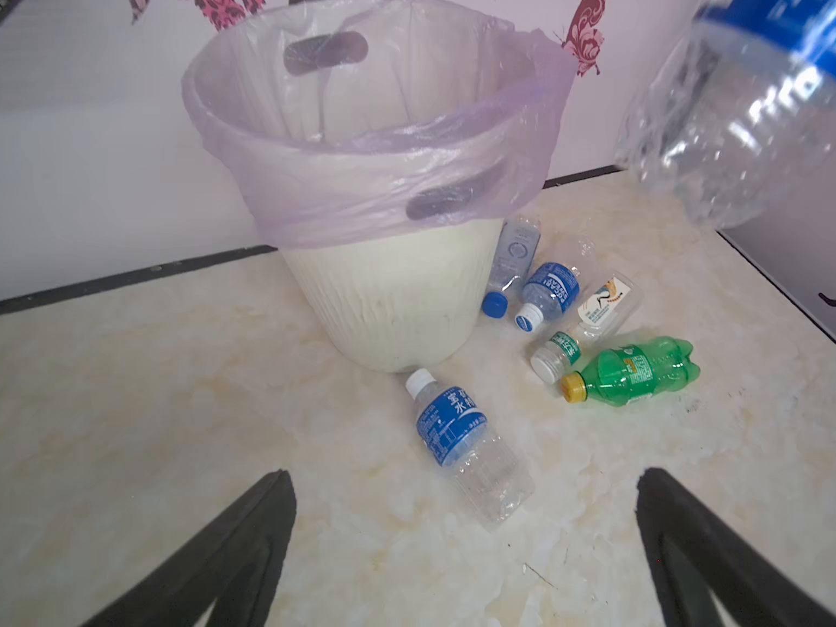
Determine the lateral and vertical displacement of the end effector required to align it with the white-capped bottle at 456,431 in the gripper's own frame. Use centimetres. 0.2 left and 19.1 down
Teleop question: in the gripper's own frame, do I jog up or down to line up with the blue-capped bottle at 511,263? down
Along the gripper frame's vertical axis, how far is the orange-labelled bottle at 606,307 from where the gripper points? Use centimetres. 13.9 down
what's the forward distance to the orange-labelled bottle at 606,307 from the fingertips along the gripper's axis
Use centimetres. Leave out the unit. 33.0
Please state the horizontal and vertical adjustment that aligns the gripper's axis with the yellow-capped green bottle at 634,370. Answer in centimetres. 19.6 right and 17.4 down
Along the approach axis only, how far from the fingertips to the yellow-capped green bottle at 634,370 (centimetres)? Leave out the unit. 25.9
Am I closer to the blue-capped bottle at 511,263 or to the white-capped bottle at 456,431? white-capped bottle
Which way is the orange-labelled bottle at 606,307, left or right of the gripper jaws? right
